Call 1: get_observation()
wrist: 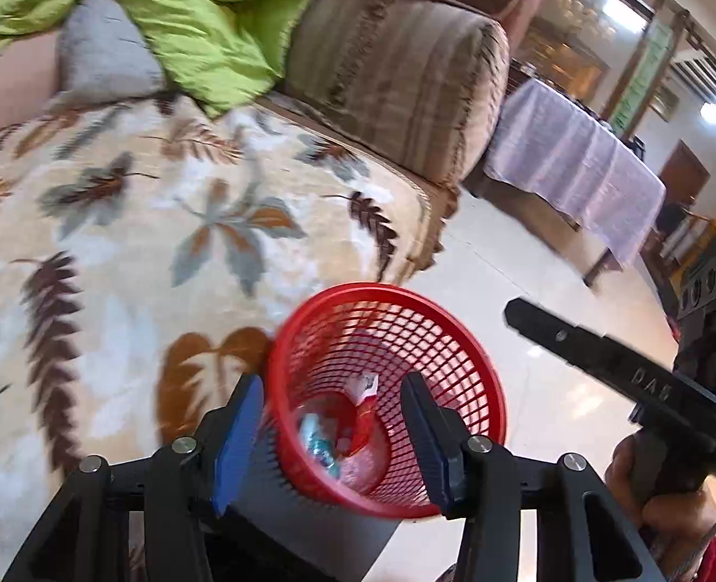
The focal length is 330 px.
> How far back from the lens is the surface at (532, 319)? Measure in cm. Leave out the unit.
16.5
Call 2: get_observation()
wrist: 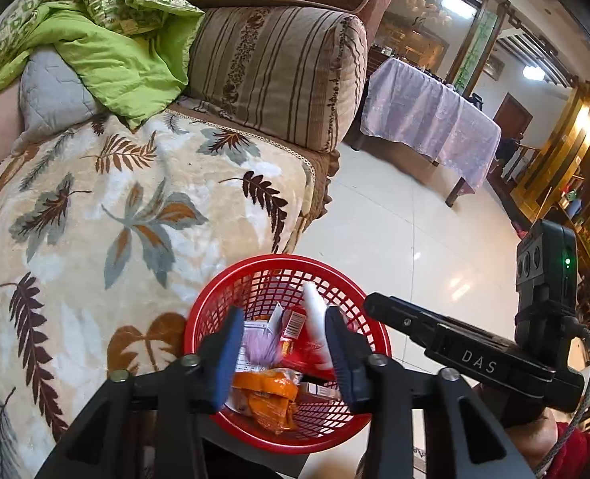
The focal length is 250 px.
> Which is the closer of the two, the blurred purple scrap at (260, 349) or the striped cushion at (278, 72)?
blurred purple scrap
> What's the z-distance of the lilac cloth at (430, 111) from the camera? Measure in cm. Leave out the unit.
130.5
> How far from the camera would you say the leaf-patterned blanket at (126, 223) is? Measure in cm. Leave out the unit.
24.8
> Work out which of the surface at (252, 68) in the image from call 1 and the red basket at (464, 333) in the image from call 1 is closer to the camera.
red basket at (464, 333) in the image from call 1
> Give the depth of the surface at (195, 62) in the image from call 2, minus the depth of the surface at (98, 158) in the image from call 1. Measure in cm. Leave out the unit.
17.1
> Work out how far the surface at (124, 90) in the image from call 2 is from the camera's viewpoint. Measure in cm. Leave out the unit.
40.3
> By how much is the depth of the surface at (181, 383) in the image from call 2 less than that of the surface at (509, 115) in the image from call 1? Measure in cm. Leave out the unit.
135.1
